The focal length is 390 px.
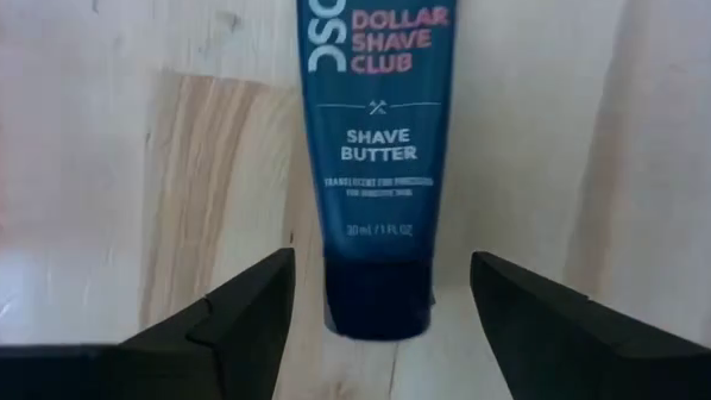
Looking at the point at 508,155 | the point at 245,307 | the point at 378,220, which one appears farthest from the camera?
the point at 508,155

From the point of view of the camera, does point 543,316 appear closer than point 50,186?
Yes

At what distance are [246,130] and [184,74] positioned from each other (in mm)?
24

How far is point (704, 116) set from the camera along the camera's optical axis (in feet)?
0.36

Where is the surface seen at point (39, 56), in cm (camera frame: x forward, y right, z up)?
(10.9, -9.2, 4.2)

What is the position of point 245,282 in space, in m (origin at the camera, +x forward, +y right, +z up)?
(0.083, -0.024, -0.018)

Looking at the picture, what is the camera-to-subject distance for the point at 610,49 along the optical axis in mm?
106

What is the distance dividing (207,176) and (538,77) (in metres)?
0.10

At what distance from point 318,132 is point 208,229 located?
4.9 centimetres

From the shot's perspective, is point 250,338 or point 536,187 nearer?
point 250,338

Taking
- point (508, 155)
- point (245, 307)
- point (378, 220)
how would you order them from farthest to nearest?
point (508, 155) > point (378, 220) > point (245, 307)

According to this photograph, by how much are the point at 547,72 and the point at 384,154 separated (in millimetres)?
54

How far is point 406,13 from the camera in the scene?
9.8cm

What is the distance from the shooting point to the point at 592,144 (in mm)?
111

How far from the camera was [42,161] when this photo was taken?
0.12 metres

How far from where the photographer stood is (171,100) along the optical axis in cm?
11.1

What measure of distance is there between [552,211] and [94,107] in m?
0.14

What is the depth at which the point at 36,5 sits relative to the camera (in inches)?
4.19

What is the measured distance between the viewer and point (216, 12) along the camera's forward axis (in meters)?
0.11

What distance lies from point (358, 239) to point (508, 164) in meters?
0.05

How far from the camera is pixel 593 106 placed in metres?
0.11

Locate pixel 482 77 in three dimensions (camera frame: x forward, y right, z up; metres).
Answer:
(0.108, 0.036, 0.034)

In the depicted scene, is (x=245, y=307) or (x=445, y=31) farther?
(x=445, y=31)
